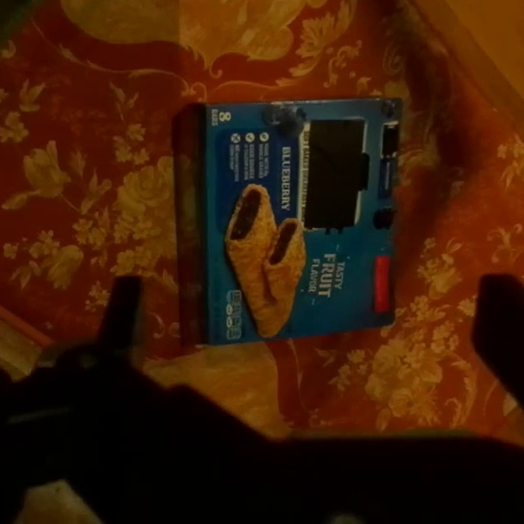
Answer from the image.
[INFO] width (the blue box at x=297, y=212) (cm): 16.6
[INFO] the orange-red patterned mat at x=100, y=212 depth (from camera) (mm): 520
